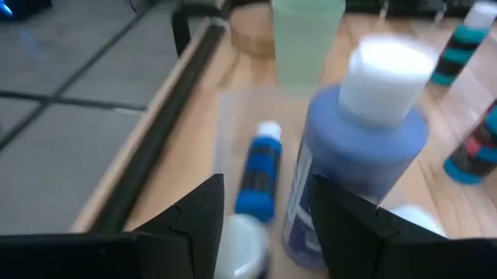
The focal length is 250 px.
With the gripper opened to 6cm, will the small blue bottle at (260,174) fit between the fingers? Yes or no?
yes
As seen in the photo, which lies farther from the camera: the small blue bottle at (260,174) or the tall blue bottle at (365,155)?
The small blue bottle.
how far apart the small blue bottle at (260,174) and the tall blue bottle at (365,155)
The distance is about 0.128m.
